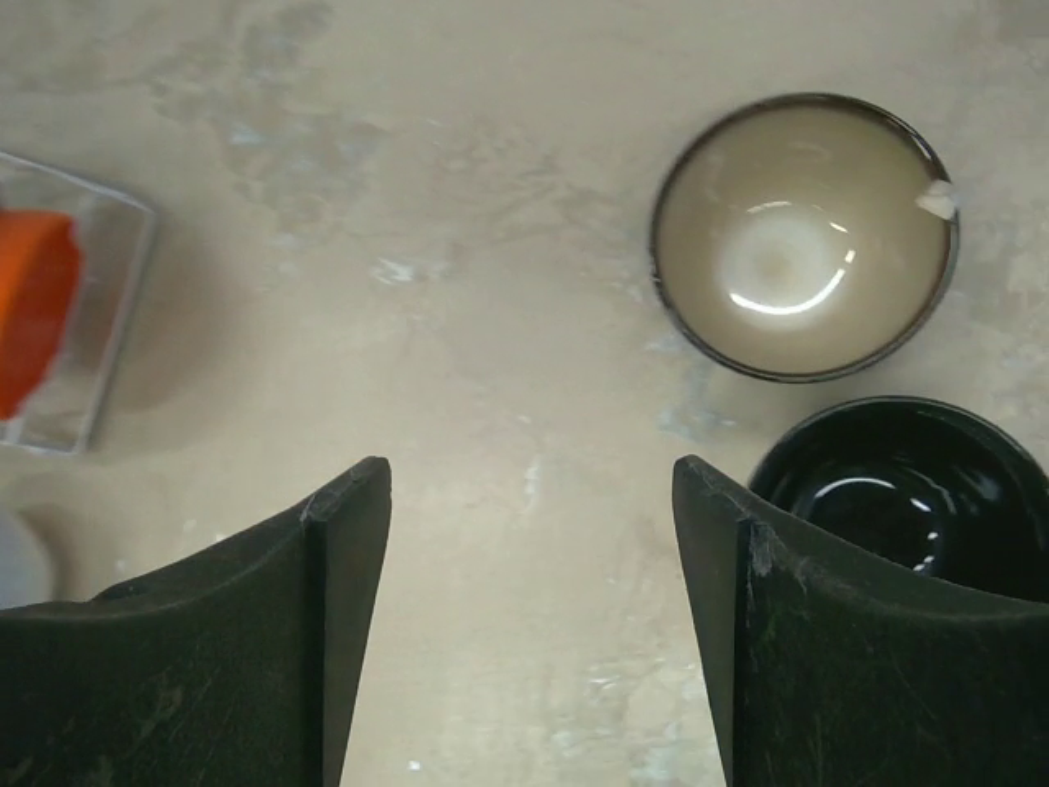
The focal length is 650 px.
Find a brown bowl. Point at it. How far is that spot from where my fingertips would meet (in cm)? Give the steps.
Where the fingertips would meet: at (530, 470), depth ≈ 15.0 cm
Brown bowl: at (803, 241), depth ≈ 28.8 cm
Forward = object depth − fingertip depth = 28.8 − 15.0 = 13.8 cm
Right of the fingertips ≈ 12.2 cm
Down from the fingertips ≈ -8.8 cm
Distance = √(forward² + right² + down²) = √(13.8² + 12.2² + (-8.8)²) = 20.4 cm
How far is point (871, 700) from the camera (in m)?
0.063
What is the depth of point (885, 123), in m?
0.239
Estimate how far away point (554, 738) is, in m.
0.315
